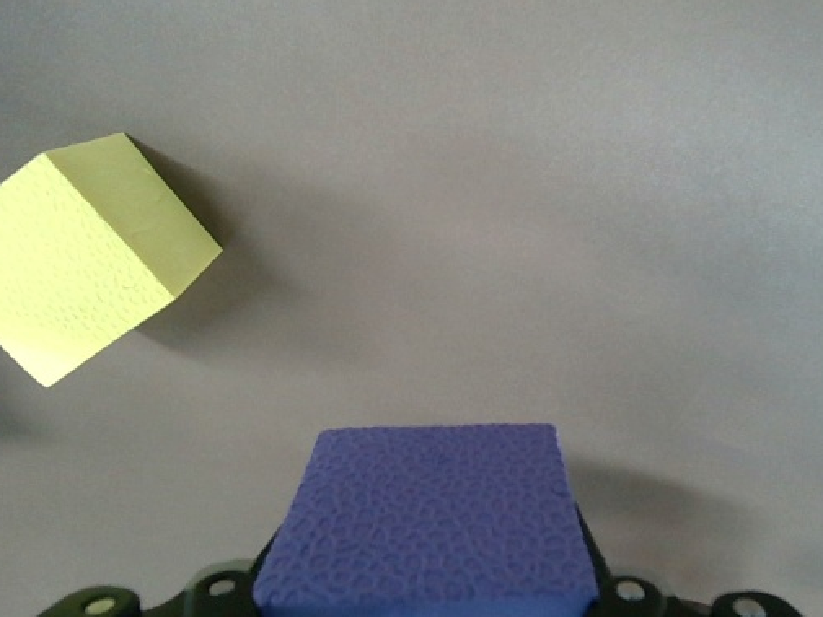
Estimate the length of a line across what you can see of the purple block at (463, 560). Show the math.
Actual size ≈ 5.8 cm
Opposite edges: (266, 560), (590, 560)
Size in the image = 590 - 266 = 324 px
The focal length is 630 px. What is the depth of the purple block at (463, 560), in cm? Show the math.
Distance = focal length * actual size / size in the image = 630 * 5.8 / 324 = 11.3 cm
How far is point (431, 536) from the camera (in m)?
0.116
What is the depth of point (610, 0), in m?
0.250
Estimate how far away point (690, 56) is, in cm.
26.0
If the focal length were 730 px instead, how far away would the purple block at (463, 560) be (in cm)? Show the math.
Distance = focal length * actual size / size in the image = 730 * 5.8 / 324 = 13.1 cm
